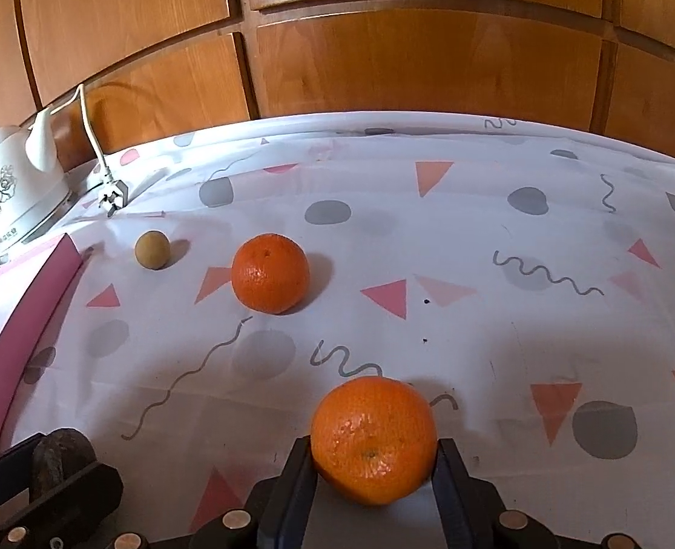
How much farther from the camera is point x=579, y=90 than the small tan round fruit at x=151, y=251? 7.8 centimeters.
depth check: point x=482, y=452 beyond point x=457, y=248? No.
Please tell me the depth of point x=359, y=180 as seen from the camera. 26.4 centimeters.
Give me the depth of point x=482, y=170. 24.2 centimeters.
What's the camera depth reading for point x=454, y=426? 12.6 centimeters.
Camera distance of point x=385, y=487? 9.2 centimeters.
